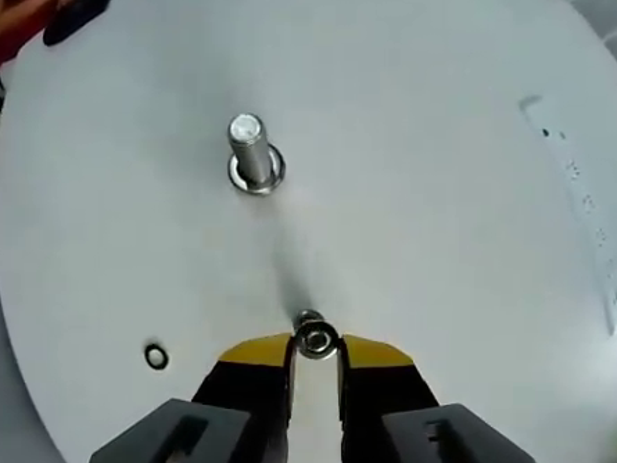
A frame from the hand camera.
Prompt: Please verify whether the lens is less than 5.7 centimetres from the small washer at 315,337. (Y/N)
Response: N

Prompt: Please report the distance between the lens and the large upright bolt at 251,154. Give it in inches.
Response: That's 5.7 inches.

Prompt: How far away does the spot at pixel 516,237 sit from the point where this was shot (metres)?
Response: Looks like 0.202 metres.

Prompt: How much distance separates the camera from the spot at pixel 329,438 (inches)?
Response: Close to 6.6 inches.

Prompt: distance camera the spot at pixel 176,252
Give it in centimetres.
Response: Depth: 18.7 centimetres.

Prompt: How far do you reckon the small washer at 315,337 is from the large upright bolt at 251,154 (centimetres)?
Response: Close to 9.5 centimetres.

